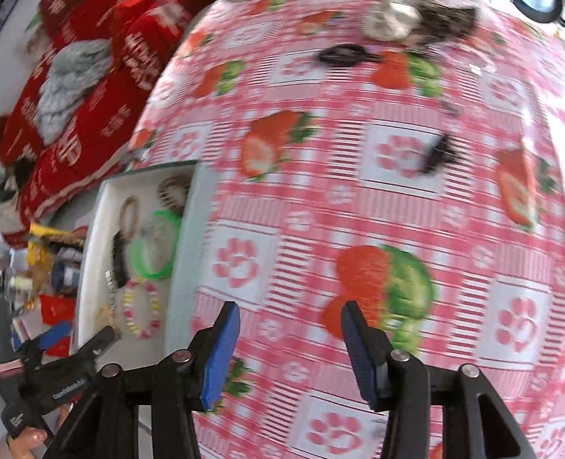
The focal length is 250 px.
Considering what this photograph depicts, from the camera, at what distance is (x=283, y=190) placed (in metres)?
0.223

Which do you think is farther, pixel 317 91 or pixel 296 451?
pixel 317 91

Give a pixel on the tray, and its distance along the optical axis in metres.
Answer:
(189,251), 0.218 metres

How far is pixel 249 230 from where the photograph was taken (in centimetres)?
22.5

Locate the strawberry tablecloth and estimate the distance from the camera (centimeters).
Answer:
(377,194), 19.3 centimeters

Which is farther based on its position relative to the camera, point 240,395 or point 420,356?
point 240,395

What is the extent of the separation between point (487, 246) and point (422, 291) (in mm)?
68

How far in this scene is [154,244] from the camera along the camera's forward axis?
10.14 inches

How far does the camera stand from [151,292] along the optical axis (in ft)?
0.792

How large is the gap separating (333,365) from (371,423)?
62 mm

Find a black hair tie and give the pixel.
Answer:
(343, 53)

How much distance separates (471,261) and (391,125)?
0.454 ft

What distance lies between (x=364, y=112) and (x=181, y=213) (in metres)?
0.208

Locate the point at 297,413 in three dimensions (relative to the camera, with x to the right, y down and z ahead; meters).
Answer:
(0.011, 0.152, 0.168)

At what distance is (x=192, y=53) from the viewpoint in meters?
0.373

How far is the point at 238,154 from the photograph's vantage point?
10.04 inches

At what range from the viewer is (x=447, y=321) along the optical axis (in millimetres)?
148

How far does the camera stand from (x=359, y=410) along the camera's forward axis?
151 mm

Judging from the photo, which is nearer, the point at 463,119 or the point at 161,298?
the point at 463,119

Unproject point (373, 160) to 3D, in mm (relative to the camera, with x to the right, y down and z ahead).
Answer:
(78, -61, 201)
